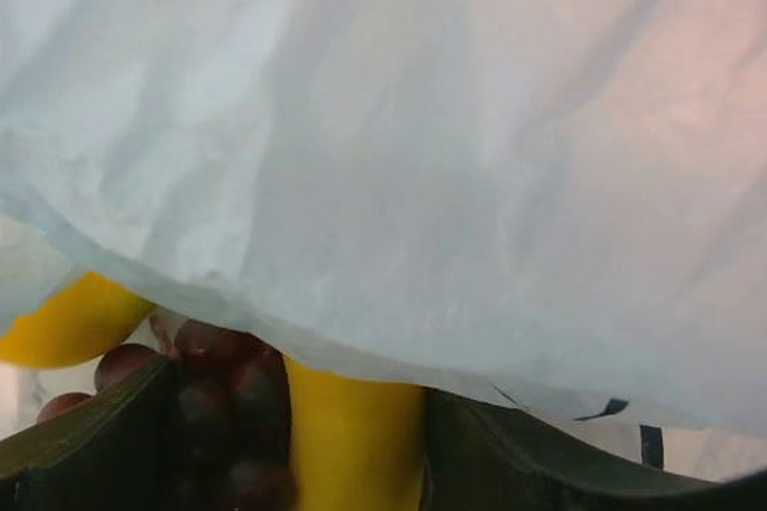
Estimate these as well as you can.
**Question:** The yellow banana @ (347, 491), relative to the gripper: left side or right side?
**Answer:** right

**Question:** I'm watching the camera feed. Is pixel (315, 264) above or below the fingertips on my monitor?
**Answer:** above

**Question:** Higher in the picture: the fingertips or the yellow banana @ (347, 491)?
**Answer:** the fingertips

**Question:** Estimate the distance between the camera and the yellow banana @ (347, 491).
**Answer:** 114 millimeters

